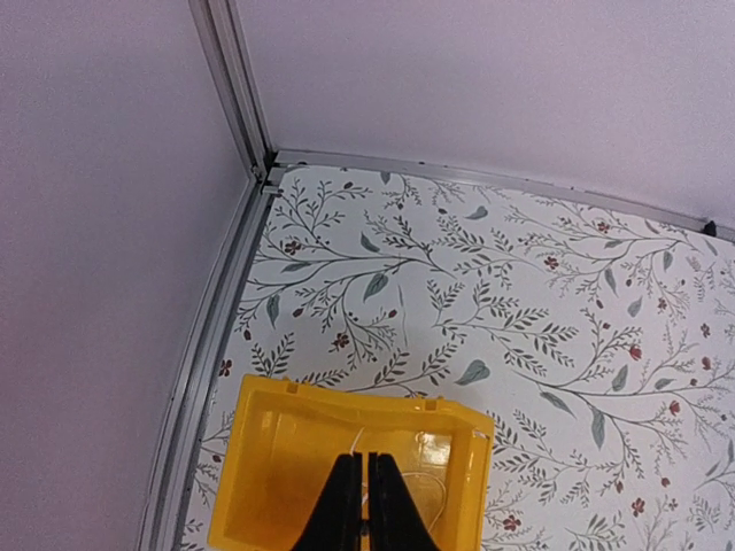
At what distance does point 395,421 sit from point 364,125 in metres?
0.31

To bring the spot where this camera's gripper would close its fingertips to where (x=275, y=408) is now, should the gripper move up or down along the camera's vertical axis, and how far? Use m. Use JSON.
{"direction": "down", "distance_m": 0.051}

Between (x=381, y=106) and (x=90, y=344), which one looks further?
(x=381, y=106)

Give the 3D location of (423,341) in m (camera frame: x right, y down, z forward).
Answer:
(0.051, 0.062, 0.332)

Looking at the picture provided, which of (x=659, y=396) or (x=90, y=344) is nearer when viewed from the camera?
(x=90, y=344)

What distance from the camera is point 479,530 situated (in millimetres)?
226

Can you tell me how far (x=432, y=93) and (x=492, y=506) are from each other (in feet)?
1.25

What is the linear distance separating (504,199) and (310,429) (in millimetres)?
304

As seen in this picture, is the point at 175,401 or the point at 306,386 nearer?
the point at 306,386

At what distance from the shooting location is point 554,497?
262mm

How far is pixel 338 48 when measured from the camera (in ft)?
1.08

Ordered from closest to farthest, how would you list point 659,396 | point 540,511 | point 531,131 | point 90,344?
point 90,344, point 540,511, point 659,396, point 531,131

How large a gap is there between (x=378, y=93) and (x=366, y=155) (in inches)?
3.64

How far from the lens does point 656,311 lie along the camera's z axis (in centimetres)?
33.5

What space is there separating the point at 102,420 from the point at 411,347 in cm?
26.6

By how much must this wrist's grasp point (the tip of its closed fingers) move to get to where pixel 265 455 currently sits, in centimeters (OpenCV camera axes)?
(-7.5, 8.9, 17.6)

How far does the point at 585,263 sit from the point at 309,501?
1.132 ft

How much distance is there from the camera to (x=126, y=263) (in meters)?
0.27

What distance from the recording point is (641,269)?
1.178 feet

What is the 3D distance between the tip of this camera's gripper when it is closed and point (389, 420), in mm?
176

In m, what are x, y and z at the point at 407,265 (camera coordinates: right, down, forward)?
(0.040, -0.004, 0.367)

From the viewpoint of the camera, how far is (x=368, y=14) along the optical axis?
29.2cm

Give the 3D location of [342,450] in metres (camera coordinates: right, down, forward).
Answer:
(-0.017, 0.143, 0.288)

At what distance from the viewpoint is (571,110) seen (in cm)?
33.6

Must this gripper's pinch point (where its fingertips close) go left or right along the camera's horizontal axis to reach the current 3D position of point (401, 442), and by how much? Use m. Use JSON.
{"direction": "right", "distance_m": 0.029}

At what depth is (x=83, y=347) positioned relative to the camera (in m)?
0.23

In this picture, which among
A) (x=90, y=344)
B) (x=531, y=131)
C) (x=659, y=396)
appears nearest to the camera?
(x=90, y=344)
